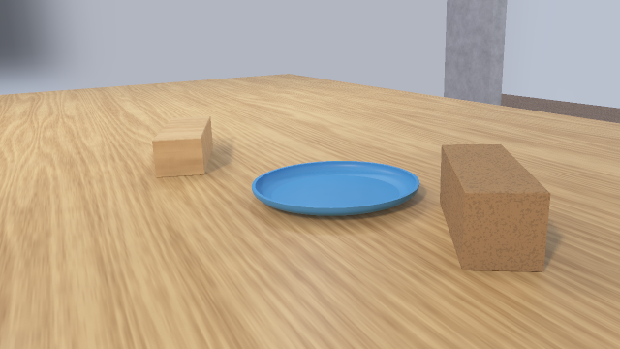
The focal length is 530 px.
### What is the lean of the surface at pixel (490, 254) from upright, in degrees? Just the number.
0

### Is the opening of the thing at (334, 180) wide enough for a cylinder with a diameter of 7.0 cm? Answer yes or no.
Yes

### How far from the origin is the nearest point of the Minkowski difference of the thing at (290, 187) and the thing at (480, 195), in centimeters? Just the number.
1.7

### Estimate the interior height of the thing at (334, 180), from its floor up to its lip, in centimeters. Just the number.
1.1

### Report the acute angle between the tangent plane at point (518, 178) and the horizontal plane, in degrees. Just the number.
0

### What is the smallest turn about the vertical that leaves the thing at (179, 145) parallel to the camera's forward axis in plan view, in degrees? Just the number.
6

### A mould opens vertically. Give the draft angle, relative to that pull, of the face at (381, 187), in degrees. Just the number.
90

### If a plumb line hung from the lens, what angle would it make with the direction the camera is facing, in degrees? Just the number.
75

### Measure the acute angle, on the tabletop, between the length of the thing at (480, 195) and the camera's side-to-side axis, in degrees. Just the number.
82

